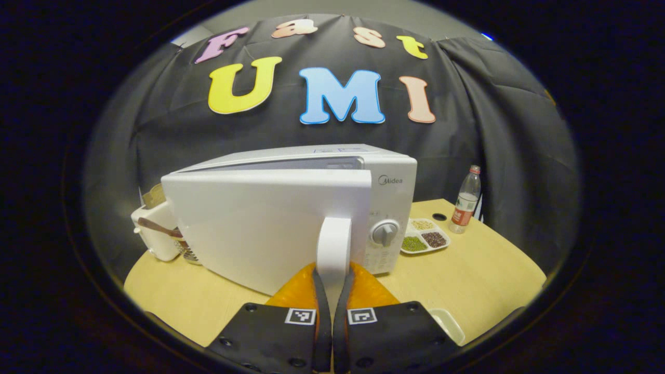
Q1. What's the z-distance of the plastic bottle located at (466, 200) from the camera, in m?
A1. 0.365

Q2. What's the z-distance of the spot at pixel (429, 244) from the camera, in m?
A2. 0.376

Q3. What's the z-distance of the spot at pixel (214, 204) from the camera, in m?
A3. 0.138

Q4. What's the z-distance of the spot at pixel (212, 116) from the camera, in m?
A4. 0.483

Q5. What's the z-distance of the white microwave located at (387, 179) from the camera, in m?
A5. 0.207

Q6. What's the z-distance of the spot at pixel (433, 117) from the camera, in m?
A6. 0.663

